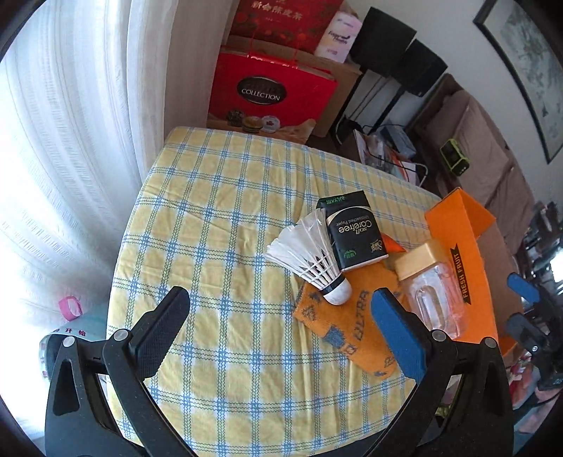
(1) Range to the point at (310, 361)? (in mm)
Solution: approx. 172 millimetres
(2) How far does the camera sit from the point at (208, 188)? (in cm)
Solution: approx. 23.3 centimetres
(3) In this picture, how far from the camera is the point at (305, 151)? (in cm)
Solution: approx. 31.6 centimetres
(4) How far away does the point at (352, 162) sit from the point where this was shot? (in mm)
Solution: approx. 344 millimetres
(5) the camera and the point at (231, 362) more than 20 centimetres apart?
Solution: no
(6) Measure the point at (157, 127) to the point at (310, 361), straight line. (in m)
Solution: approx. 0.309 metres
